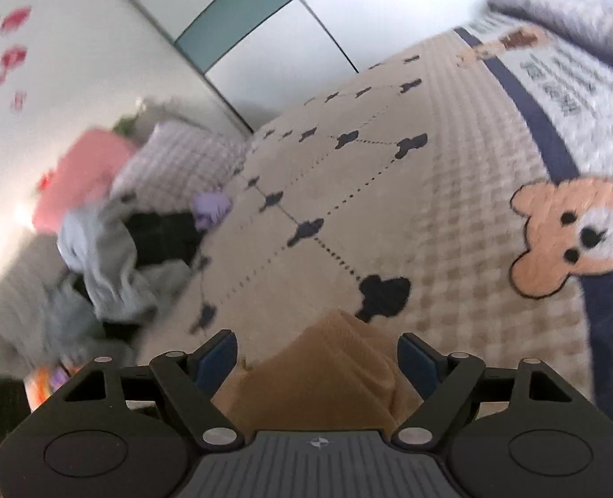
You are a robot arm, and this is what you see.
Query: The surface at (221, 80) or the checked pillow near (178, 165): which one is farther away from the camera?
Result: surface at (221, 80)
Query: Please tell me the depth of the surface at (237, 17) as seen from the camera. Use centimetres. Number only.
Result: 146.4
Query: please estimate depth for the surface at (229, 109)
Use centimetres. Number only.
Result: 192.6
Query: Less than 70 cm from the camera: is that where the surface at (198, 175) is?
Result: no
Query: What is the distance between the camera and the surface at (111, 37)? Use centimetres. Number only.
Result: 133.8
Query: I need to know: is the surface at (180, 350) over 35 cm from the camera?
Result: yes
